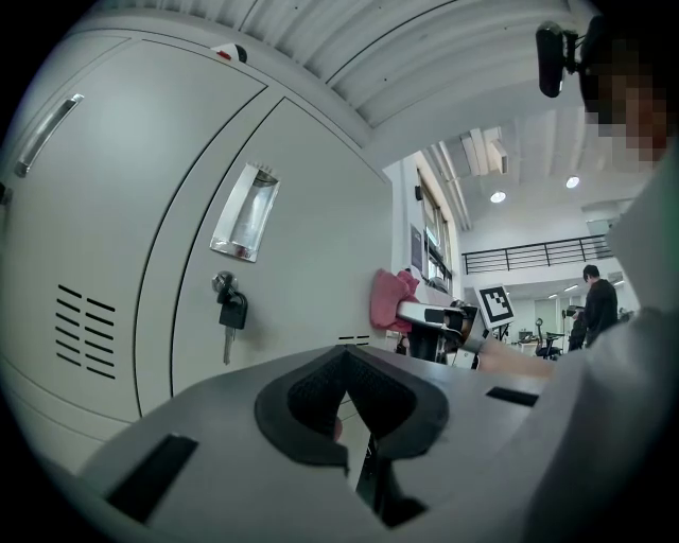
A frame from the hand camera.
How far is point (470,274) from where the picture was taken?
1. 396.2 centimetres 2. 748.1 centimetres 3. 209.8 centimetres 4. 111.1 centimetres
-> 1.
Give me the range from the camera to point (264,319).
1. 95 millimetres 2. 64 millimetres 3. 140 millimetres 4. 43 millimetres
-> 3.
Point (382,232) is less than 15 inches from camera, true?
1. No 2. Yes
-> 2.
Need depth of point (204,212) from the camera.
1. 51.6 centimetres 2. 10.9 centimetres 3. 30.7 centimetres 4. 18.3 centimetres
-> 2.
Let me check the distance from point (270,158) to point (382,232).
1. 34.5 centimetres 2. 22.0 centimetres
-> 2.
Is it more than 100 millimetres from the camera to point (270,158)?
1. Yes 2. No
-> 1.
